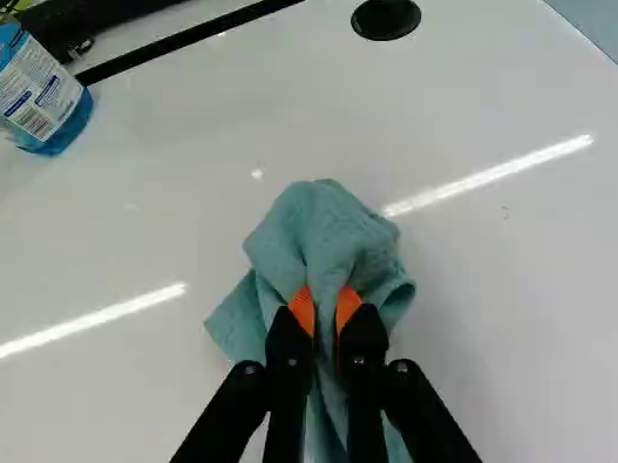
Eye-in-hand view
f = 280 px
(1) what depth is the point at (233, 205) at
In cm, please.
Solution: Around 29.8 cm.
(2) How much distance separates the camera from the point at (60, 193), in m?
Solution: Around 0.344 m.
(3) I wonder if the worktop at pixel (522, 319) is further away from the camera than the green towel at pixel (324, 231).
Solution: Yep.
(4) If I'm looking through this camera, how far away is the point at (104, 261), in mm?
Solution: Around 296 mm.
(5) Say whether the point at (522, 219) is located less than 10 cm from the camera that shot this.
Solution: Nope.
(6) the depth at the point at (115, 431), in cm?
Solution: Around 22.6 cm.
